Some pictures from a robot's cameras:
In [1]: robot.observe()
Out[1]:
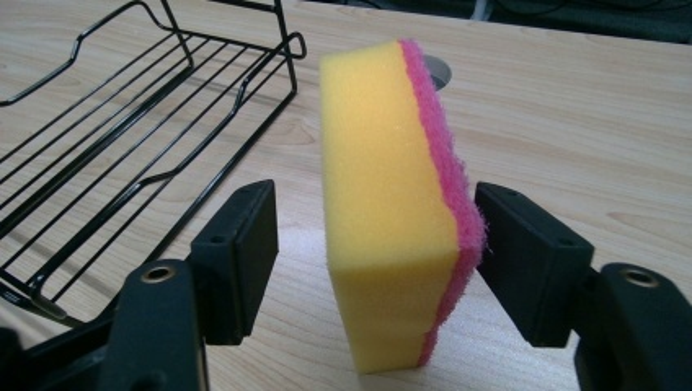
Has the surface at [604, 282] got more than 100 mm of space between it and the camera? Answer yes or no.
no
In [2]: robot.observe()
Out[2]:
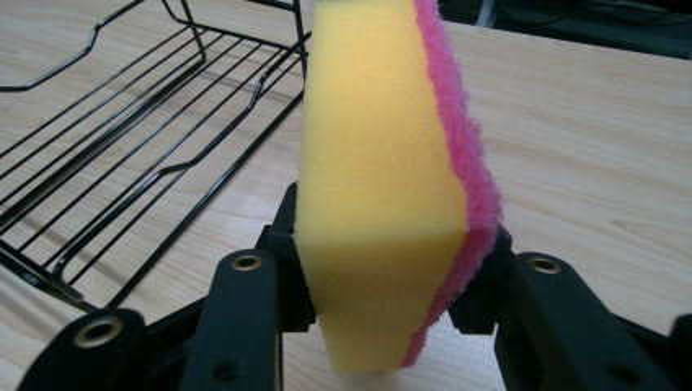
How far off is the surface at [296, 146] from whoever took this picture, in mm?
238 mm
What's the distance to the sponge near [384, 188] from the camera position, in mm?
45 mm
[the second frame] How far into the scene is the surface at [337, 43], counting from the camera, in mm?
64 mm
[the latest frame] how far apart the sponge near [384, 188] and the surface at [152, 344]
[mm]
53 mm
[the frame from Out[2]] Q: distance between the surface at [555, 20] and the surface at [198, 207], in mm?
1761 mm
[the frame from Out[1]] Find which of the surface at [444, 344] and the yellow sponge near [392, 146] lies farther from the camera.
the surface at [444, 344]
